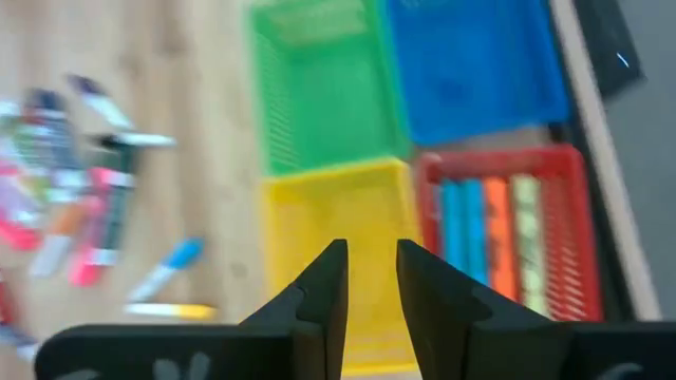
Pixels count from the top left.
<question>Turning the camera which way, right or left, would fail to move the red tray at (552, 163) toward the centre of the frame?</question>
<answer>left</answer>
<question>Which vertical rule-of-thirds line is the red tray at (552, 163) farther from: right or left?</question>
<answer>left</answer>
